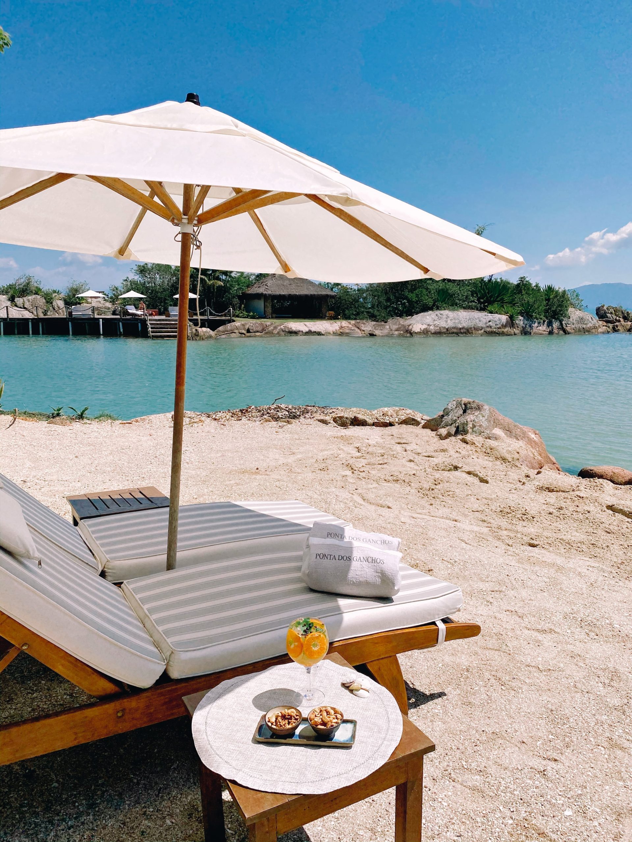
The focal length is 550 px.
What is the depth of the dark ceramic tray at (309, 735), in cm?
132.4
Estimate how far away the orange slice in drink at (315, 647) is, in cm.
142.1
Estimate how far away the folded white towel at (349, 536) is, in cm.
234.2
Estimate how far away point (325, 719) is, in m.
1.346
